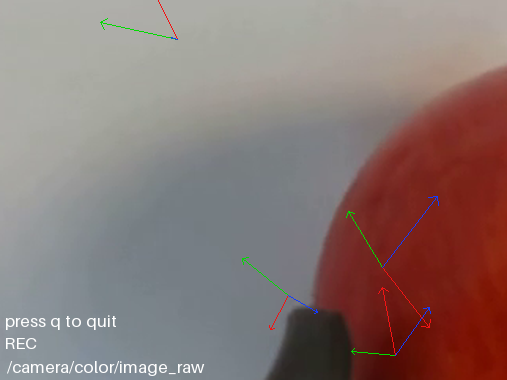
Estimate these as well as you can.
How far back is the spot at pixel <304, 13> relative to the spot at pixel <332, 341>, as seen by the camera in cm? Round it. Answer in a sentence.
From the viewpoint, the spot at pixel <304, 13> is farther than the spot at pixel <332, 341> by approximately 8 centimeters.
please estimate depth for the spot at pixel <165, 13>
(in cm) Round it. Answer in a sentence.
Measured from the camera, the spot at pixel <165, 13> is 19 centimeters away.
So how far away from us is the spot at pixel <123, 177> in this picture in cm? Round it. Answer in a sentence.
The camera is separated from the spot at pixel <123, 177> by 19 centimeters.
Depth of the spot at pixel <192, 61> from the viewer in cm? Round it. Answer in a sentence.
Along the camera's viewing axis, the spot at pixel <192, 61> is 19 centimeters out.
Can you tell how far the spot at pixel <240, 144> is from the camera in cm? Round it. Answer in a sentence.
The range from the camera to the spot at pixel <240, 144> is 19 centimeters.
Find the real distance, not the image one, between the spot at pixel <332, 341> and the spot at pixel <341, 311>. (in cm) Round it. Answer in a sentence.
distance from the spot at pixel <332, 341> to the spot at pixel <341, 311> is roughly 2 centimeters
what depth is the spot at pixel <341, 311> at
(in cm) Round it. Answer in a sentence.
The photo places the spot at pixel <341, 311> at a depth of 12 centimeters.
